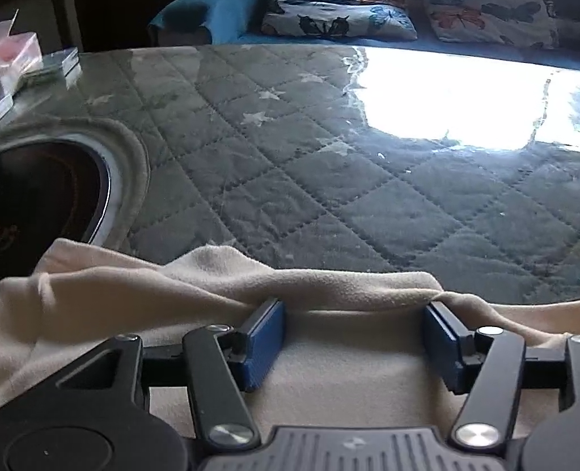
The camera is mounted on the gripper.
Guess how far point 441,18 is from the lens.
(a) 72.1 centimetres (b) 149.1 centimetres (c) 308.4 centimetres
(b)
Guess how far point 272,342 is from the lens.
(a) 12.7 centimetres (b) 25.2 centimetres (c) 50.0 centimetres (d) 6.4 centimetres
(a)
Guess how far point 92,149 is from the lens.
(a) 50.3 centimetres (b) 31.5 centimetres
(b)
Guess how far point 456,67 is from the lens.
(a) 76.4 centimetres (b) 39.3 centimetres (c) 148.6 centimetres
(b)
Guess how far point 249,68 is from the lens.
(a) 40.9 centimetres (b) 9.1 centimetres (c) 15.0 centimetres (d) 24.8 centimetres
(a)
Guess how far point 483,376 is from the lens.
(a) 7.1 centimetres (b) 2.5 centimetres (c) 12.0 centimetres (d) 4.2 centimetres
(a)
